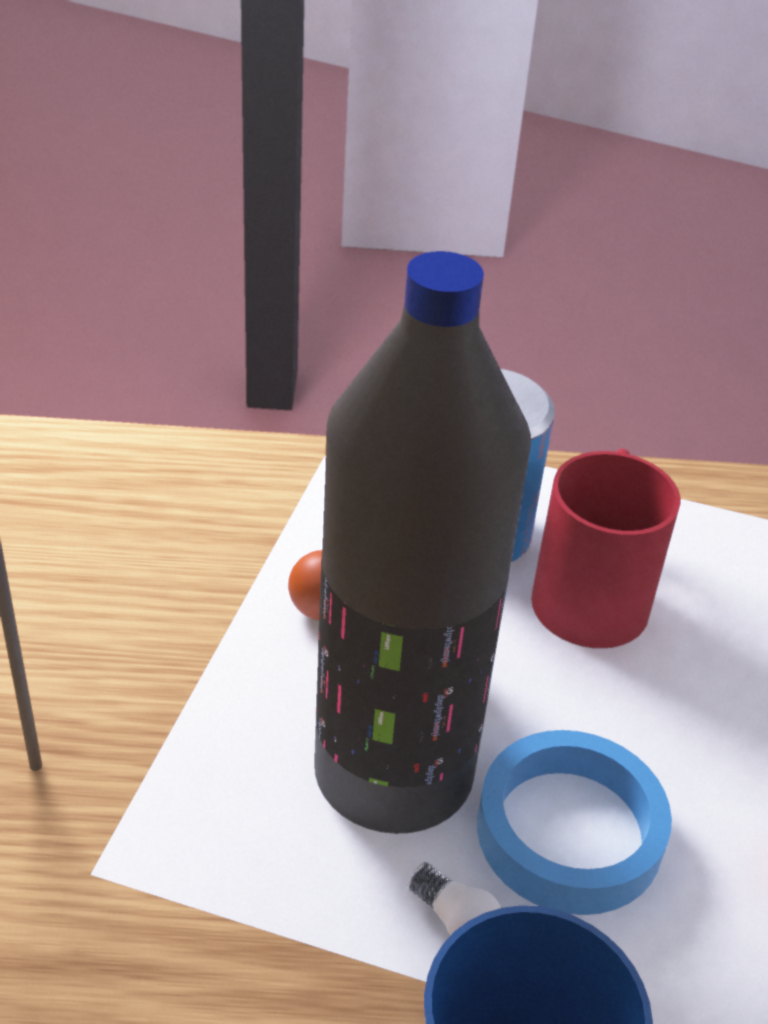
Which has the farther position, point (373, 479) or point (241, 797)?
point (241, 797)

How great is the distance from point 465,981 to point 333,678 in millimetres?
153

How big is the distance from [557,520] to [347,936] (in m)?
0.260

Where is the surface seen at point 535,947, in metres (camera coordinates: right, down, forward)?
(0.064, 0.183, 0.550)

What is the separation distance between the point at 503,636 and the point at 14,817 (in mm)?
299

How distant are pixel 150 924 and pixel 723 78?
2.830 m

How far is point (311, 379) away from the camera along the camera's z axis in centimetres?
237.2

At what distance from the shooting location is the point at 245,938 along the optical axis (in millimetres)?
632

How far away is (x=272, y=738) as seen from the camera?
723 millimetres

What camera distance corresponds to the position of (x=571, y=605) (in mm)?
772

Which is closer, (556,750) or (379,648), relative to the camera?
(379,648)

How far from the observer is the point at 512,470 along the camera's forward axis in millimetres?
541

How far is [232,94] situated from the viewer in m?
3.250

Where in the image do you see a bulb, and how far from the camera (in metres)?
(450, 897), 0.629 metres

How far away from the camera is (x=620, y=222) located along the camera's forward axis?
2.877 metres

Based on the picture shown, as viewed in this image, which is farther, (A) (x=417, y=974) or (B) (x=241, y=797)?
(B) (x=241, y=797)

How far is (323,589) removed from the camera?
608mm

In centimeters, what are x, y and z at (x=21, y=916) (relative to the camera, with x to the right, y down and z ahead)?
(-17.6, 19.6, 63.4)
